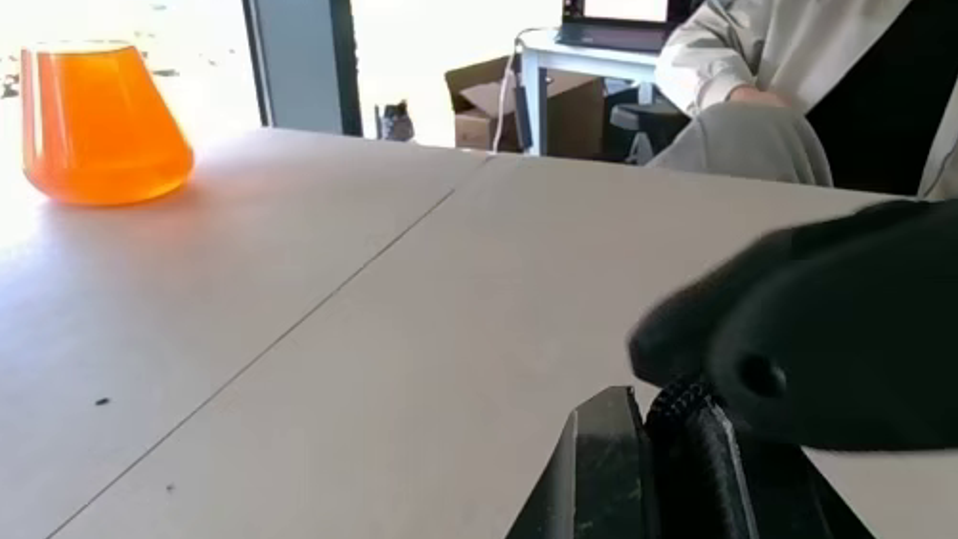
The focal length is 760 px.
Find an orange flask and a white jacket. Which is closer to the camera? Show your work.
Orange flask: pixel (104, 136), depth: about 47.8 cm
White jacket: pixel (800, 27), depth: about 102.7 cm
Comparison: 47.8 < 102.7
Closer: orange flask
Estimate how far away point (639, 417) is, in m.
0.088
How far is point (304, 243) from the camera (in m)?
0.459
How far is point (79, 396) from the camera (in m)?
0.307
